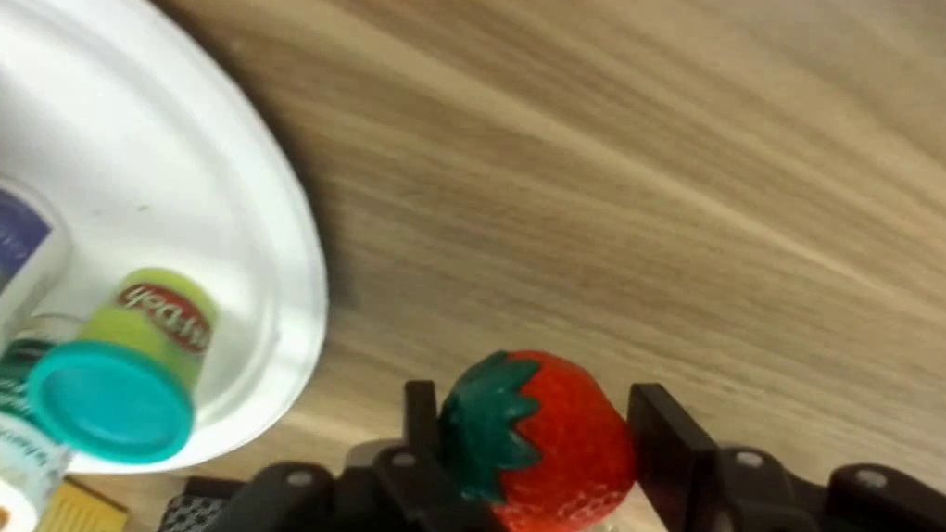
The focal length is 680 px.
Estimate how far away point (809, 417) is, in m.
0.28
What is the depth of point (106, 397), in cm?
21.2
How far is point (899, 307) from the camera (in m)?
0.24
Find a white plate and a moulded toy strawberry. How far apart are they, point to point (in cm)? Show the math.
White plate: pixel (131, 134), depth ≈ 21.1 cm
Moulded toy strawberry: pixel (538, 448), depth ≈ 14.3 cm
Offset across the image ≈ 14.2 cm
Depth offset = 21.1 - 14.3 = 6.8 cm
Total distance = √(offset across the image² + depth offset²) = √(14.2² + 6.8²) = 15.7 cm
